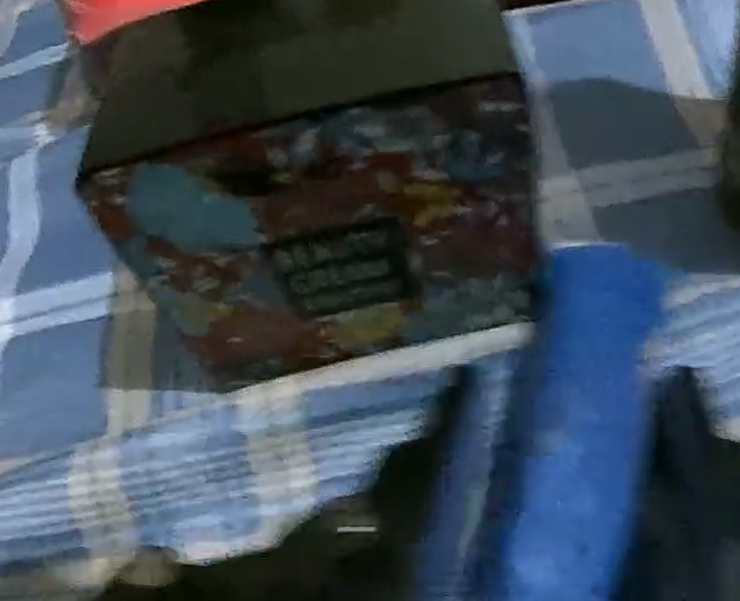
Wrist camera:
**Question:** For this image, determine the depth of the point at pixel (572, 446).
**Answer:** Roughly 101mm from the viewpoint.

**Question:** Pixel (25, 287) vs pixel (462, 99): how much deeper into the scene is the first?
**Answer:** Estimated 87mm.

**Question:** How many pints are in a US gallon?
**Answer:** There are 8 pints in a US gallon.

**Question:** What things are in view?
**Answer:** A patterned box, checked fabric, blue gripper parts

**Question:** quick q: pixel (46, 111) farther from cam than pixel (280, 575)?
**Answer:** Yes.

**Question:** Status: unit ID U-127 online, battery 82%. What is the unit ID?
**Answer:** U-127

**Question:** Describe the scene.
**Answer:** A blurry view shows a dark-topped box with a colorful patterned side sitting on checked fabric. Blue and black parts, probably the gripper's, reach in from the bottom, and part of something red shows at the top left.

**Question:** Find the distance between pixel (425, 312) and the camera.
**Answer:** 126mm, roughly.

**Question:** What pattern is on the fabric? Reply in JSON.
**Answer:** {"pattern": "checked"}

